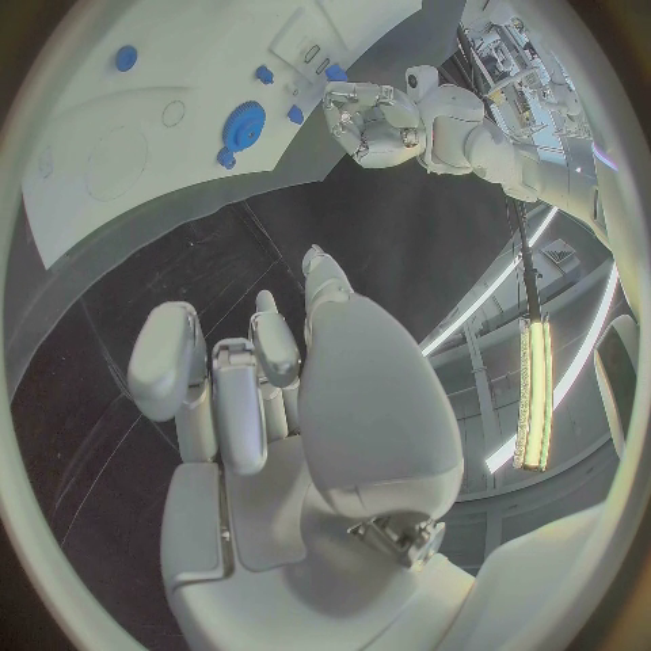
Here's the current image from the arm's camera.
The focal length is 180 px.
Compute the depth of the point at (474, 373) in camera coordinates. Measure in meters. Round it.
1.86 m
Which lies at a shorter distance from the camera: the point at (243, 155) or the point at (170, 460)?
the point at (243, 155)
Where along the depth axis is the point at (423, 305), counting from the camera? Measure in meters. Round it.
1.09 m
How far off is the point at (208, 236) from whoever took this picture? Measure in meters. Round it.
0.69 m
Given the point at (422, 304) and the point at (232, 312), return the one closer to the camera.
the point at (232, 312)
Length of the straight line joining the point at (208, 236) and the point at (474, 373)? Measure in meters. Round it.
2.90 m
